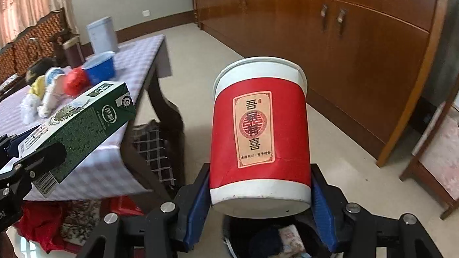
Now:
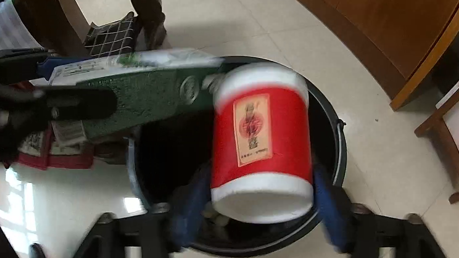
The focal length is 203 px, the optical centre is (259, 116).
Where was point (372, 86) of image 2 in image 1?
[359, 153]
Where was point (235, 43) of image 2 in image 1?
hidden
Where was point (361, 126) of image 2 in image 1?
[354, 187]
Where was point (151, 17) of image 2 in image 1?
[173, 126]
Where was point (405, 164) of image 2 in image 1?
[395, 205]
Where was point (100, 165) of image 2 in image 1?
hidden
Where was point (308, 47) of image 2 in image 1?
hidden
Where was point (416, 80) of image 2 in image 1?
[392, 142]
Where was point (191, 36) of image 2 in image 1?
[208, 138]
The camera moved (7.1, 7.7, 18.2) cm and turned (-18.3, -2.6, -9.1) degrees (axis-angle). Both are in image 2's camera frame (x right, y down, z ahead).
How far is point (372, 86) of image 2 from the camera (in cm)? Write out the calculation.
In image 1: (359, 153)
Lens distortion: too large to triangulate
Depth ≈ 59.9 cm
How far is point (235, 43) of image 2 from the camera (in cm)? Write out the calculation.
In image 1: hidden, so can't triangulate
Depth ≈ 64.8 cm
